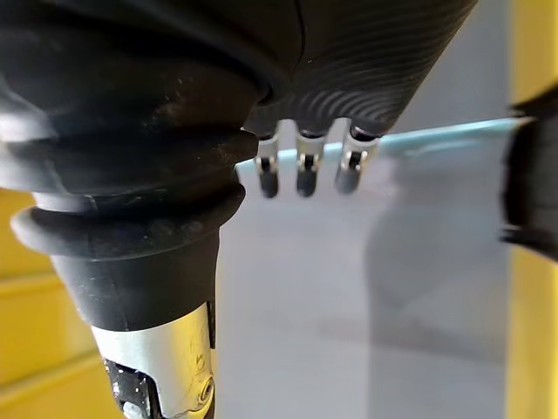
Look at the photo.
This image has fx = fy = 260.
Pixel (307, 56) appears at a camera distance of 0.07m.
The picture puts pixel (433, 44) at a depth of 0.07m.
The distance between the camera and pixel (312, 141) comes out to 0.14m.
